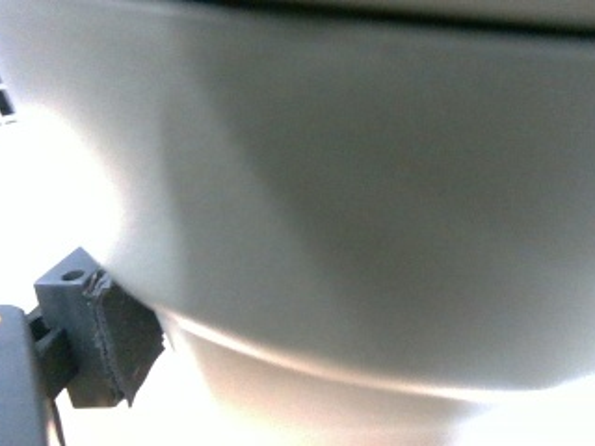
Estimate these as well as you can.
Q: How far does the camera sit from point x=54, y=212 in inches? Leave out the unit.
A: 12.9
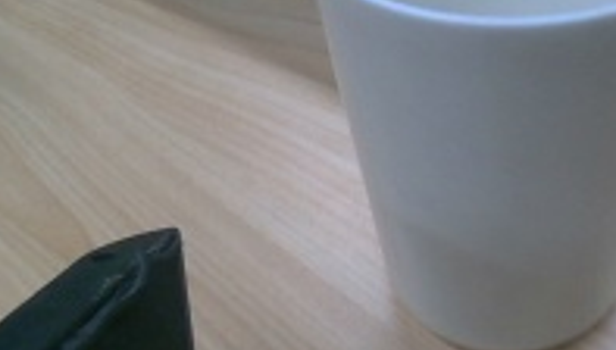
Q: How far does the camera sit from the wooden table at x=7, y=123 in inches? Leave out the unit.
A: 10.6
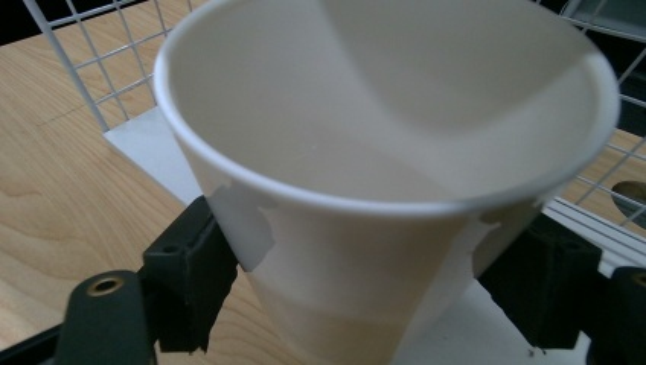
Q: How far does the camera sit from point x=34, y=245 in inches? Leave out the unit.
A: 7.5
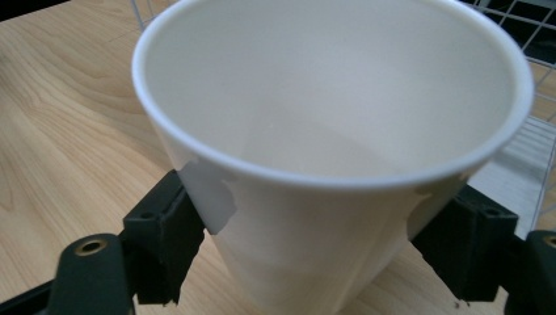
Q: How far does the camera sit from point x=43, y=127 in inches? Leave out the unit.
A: 10.2
